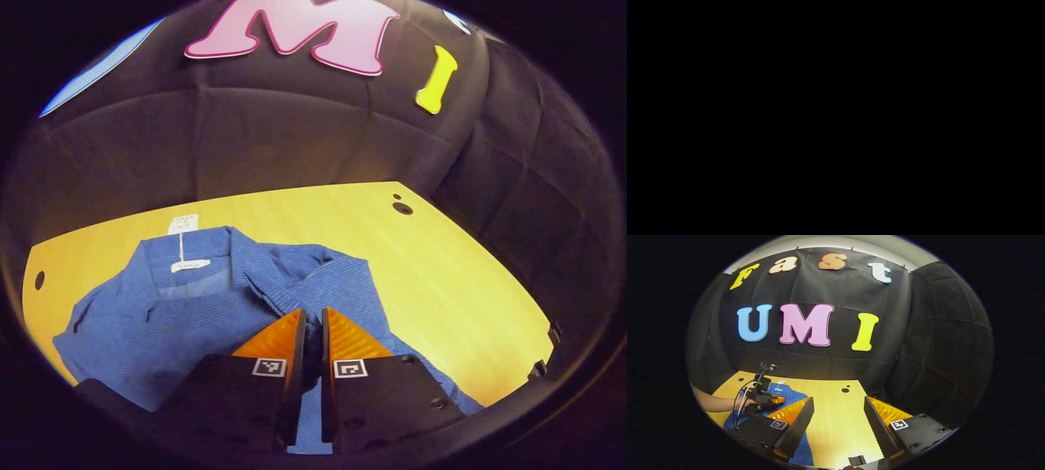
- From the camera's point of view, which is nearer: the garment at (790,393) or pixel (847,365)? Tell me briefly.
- The garment at (790,393), I think.
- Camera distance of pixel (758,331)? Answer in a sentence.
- It's roughly 587 mm from the lens.
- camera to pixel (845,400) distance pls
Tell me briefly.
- 602 mm.
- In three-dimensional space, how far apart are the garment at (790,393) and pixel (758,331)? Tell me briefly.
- Straight line: 556 mm.
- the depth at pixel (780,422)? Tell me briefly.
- 64 mm from the camera.
